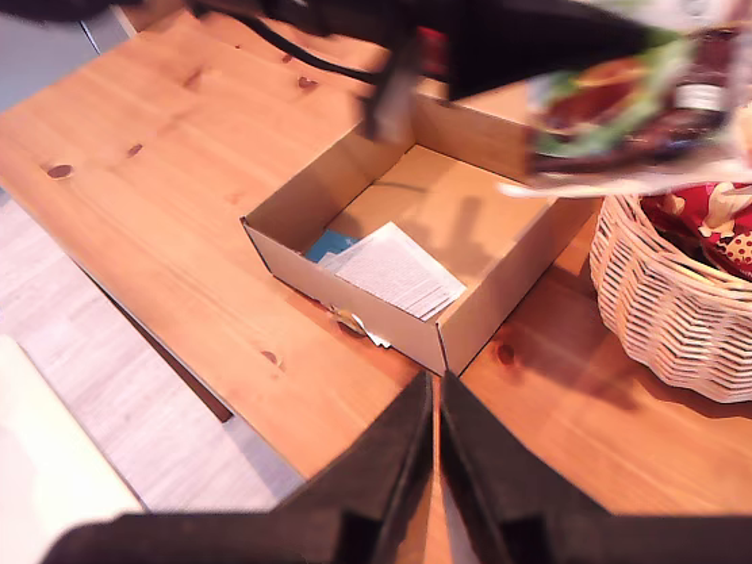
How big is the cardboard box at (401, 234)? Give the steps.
True size: about 21.0 cm
Opposite edges: (338, 313), (496, 118)
Size in pixels = sqrt((496 - 338)^2 + (313 - 118)^2) = 251 px
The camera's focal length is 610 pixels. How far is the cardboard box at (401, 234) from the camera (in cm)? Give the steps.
Distance = focal length * true size / size in pixels = 610 * 21.0 / 251 = 51.0 cm
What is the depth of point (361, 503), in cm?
7.9
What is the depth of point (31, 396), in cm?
46.9
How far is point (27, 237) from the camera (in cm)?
168.5
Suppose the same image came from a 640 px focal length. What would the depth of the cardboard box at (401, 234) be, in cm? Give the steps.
Distance = focal length * true size / size in pixels = 640 * 21.0 / 251 = 53.5 cm
